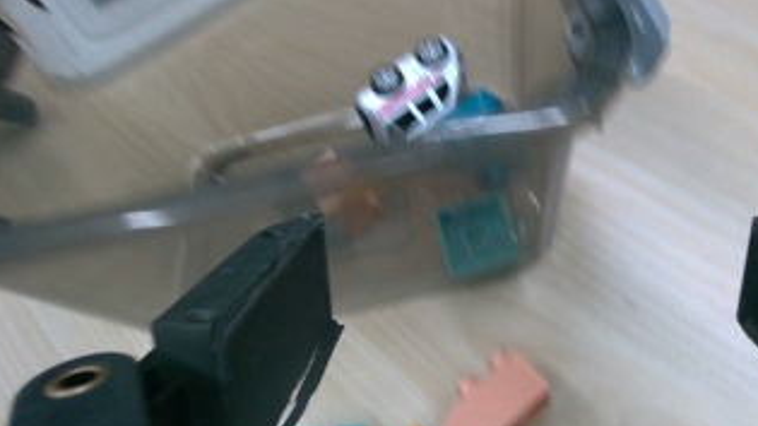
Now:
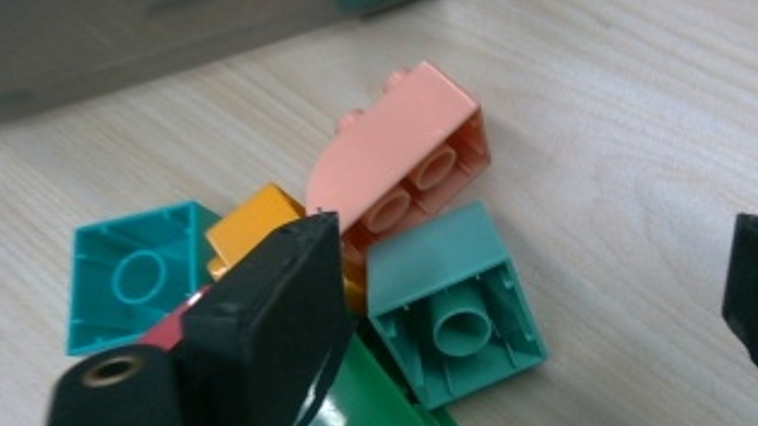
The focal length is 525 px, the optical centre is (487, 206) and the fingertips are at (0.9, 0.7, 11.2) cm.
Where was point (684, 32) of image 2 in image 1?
[685, 316]
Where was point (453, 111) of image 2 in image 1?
[532, 391]
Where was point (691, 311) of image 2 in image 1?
out of view
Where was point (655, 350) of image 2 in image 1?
out of view
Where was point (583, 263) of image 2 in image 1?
out of view
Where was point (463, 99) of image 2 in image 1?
[538, 382]
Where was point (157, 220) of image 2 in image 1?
out of view
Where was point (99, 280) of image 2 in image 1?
out of view
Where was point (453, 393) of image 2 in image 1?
out of view
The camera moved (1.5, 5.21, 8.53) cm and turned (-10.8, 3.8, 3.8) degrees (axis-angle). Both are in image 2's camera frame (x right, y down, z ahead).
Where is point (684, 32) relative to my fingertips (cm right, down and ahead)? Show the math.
In image 1: (685, 316)
Lens distortion: small
Without the rotation = (685, 316) rotated by (10.8, -3.8, -3.8) degrees = (646, 203)
Parallax in y = 203 − 32 = 171 px
Pixels from centre = 203 − 206 = -3 px
Depth = (focal length × move down − pixels from centre × move ahead) / parallax = (525 × 5.21 − (-3) × 8.53) / 171 = (2735.25 − (-25.59)) / 171 = 2760.84 / 171 = 16.1 cm
Right of the camera = (x − centre x) × depth / focal length = (684 − 487) × 16.1 / 525 = 6.0 cm
Down from the camera = (y − centre y) × depth / focal length = (32 − 206) × 16.1 / 525 = -5.3 cm
From the fingertips = (right, down, depth) − fingertips = (6.0, -5.3, 16.1) − (0.9, 0.7, 11.2) = (5.1, -6.0, 4.9) cm
Is that point where the fingertips would close? no
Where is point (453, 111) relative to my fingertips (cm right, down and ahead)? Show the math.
In image 1: (532, 391)
Lens distortion: small
Without the rotation = (532, 391) rotated by (10.8, -3.8, -3.8) degrees = (504, 283)
Parallax in y = 283 − 111 = 172 px
Pixels from centre = 283 − 206 = 77 px
Depth = (focal length × move down − pixels from centre × move ahead) / parallax = (525 × 5.21 − 77 × 8.53) / 172 = (2735.25 − 656.81) / 172 = 2078.44 / 172 = 12.1 cm
Right of the camera = (x − centre x) × depth / focal length = (453 − 487) × 12.1 / 525 = -0.8 cm
Down from the camera = (y − centre y) × depth / focal length = (111 − 206) × 12.1 / 525 = -2.2 cm
From the fingertips = (right, down, depth) − fingertips = (-0.8, -2.2, 12.1) − (0.9, 0.7, 11.2) = (-1.7, -2.9, 0.9) cm
Is that point where the fingertips would close? no
